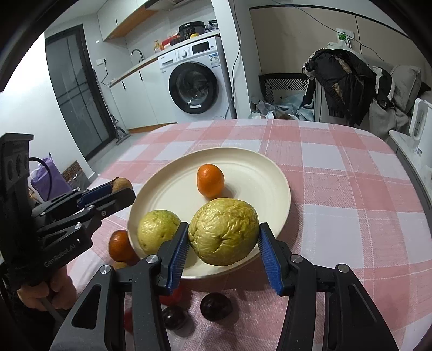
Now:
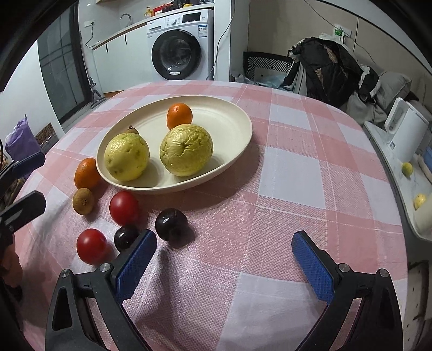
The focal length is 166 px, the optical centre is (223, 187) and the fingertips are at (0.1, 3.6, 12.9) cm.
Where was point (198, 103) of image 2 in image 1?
[227, 156]
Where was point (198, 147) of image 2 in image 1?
[240, 242]
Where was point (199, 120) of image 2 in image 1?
[231, 177]
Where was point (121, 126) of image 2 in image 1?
[150, 188]
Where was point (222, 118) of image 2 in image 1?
[255, 174]
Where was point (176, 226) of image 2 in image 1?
[222, 312]
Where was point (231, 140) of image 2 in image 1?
[269, 206]
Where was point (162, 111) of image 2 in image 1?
[190, 166]
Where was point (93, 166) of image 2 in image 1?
[126, 241]
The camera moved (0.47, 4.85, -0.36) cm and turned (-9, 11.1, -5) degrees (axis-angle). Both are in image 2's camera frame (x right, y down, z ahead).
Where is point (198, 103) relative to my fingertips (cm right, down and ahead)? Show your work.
Same point in image 1: (227, 156)
Lens distortion: too large to triangulate
Depth ≈ 24.3 cm
Right of the camera ≈ -4.0 cm
Down from the camera ≈ -13.6 cm
From the fingertips = (right, down, depth) − fingertips = (-4.0, -13.6, 24.3) − (0.1, 3.6, 12.9) = (-4.1, -17.2, 11.4) cm
Between the fingers? no
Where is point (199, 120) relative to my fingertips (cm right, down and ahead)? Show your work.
Same point in image 1: (231, 177)
Lens distortion: too large to triangulate
Depth ≈ 22.8 cm
Right of the camera ≈ -3.4 cm
Down from the camera ≈ -9.8 cm
From the fingertips = (right, down, depth) − fingertips = (-3.4, -9.8, 22.8) − (0.1, 3.6, 12.9) = (-3.5, -13.4, 9.9) cm
Between the fingers? no
